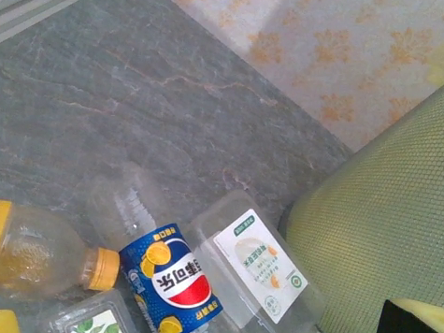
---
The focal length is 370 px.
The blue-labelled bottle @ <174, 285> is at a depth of 0.261 metres.
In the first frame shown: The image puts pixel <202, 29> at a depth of 0.558 metres.
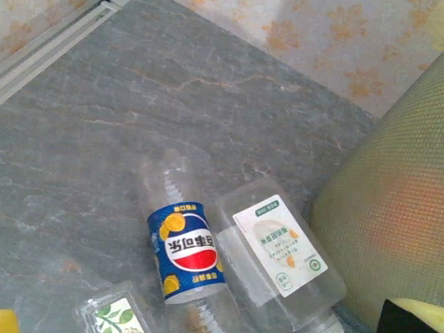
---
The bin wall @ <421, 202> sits 0.276 metres from the camera.
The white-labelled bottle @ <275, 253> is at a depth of 0.345 metres.
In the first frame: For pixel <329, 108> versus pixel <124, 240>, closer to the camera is pixel <124, 240>.
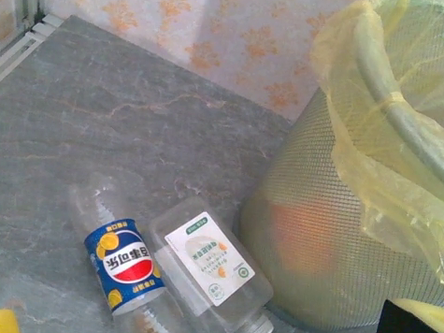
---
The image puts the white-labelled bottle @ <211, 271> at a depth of 0.371 metres.
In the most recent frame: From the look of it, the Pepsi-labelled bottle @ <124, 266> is 0.331 metres from the camera.
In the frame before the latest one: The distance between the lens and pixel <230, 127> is 0.480 metres.
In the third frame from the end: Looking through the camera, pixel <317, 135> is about 0.579 metres away.
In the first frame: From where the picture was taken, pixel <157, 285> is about 0.260 metres away.
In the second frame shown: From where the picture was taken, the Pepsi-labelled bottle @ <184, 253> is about 0.307 metres away.
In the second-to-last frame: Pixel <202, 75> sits 0.515 metres from the camera.
